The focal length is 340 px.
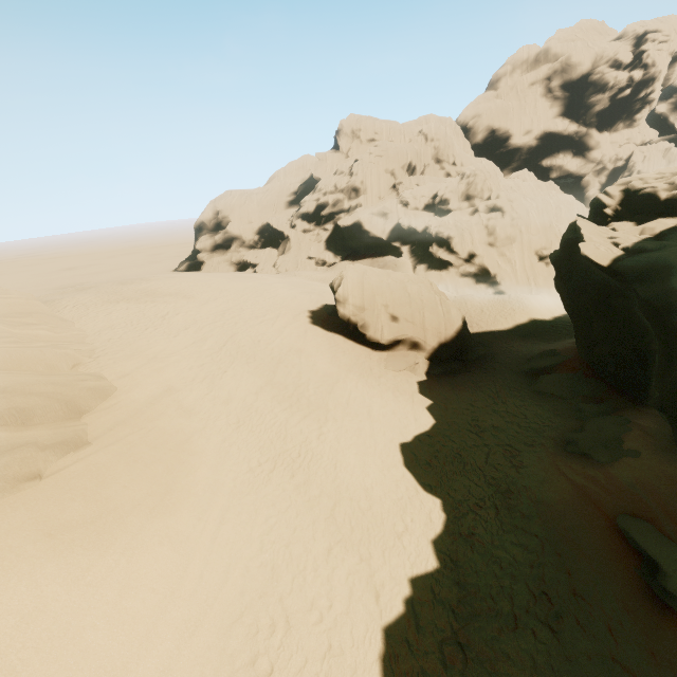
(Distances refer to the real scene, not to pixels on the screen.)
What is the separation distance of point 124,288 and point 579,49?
97.4m

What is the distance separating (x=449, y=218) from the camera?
43344 mm

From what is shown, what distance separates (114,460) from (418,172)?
66.1 m

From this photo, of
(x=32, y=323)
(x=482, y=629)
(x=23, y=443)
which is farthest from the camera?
(x=32, y=323)

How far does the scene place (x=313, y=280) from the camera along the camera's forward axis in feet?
155

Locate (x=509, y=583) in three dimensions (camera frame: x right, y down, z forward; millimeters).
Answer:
(4578, 6562, 9070)

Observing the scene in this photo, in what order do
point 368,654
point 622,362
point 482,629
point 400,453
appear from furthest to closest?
point 622,362
point 400,453
point 482,629
point 368,654

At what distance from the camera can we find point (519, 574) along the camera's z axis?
363 inches

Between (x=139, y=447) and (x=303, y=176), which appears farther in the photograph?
(x=303, y=176)

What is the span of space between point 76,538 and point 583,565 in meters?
12.7

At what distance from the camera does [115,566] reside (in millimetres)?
7770

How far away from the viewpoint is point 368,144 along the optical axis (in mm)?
67500

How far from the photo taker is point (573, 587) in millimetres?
8758

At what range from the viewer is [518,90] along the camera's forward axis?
7556cm

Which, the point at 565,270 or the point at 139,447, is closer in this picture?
the point at 139,447

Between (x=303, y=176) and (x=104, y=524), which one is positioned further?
(x=303, y=176)

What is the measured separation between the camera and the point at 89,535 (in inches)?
313

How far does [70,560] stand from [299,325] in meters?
17.7

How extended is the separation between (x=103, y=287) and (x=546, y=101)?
302 feet

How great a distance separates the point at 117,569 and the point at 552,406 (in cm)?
1825

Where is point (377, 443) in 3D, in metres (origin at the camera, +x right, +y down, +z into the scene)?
(1.57, 4.28, 13.77)

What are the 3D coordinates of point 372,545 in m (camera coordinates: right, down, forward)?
(1.01, 6.10, 9.98)

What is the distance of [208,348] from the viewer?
1856cm
